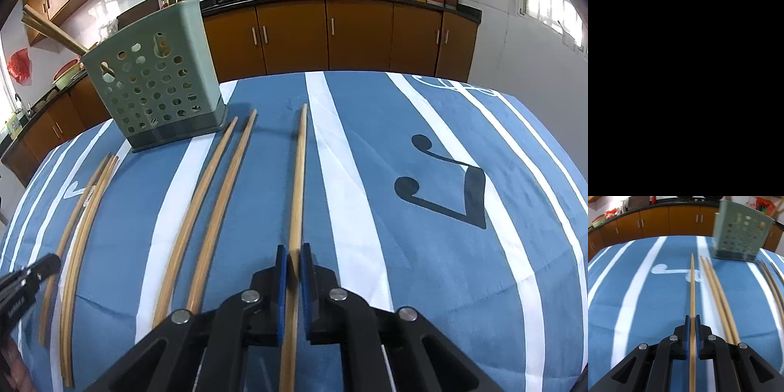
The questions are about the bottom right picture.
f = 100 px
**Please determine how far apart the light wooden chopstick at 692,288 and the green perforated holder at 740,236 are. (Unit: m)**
Roughly 0.159 metres.

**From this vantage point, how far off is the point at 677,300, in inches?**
Somewhere near 5.9 inches.

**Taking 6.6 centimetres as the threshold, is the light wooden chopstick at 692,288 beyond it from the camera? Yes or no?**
Yes

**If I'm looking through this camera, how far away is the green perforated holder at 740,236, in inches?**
Roughly 6.7 inches from the viewpoint.

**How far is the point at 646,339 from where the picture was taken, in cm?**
Looks like 11.3 centimetres.

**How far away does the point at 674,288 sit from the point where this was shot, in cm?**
That's 16.4 centimetres.

